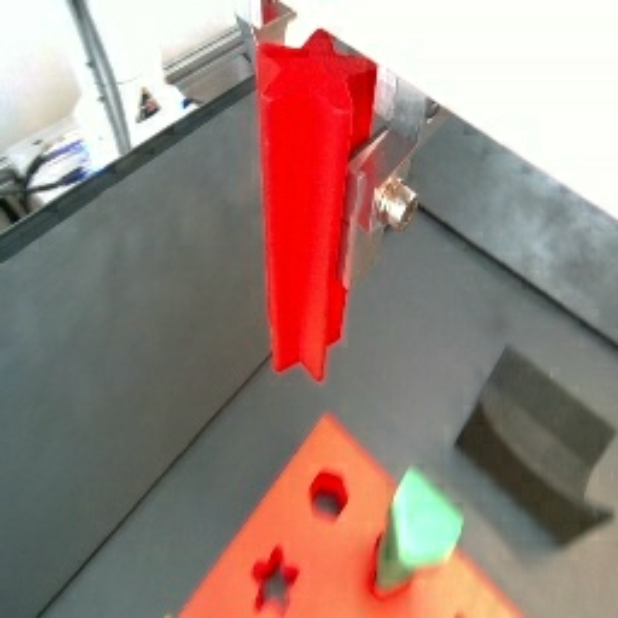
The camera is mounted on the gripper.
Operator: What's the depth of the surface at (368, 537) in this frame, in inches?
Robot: Close to 12.7 inches.
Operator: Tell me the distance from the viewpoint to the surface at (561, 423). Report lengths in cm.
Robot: Maybe 40.9 centimeters.
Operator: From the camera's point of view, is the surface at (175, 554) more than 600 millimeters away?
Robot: No
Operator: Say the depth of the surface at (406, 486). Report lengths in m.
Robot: Depth: 0.243 meters.
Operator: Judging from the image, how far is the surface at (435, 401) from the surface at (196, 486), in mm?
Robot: That's roughly 276 millimeters.
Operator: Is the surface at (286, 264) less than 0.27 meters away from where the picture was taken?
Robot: Yes
